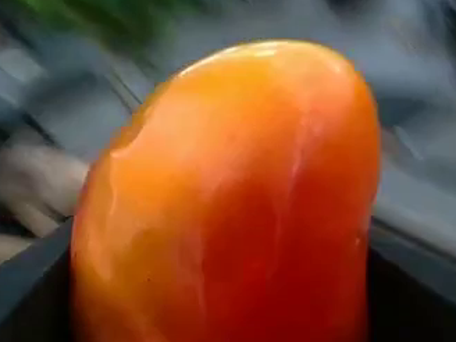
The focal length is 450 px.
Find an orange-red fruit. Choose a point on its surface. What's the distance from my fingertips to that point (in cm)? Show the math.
Where the fingertips would meet: at (217, 234), depth ≈ 10.9 cm
Orange-red fruit: at (227, 231), depth ≈ 8.5 cm
Ahead = object depth - fingertip depth = 8.5 - 10.9 = -2.4 cm
Right of the fingertips ≈ 0.0 cm
Down from the fingertips ≈ -0.5 cm
Total distance = sqrt(ahead^2 + right^2 + down^2) = sqrt((-2.4)^2 + 0.0^2 + (-0.5)^2) = 2.5 cm
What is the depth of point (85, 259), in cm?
9.3
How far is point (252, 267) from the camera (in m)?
0.086
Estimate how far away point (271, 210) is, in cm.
8.5
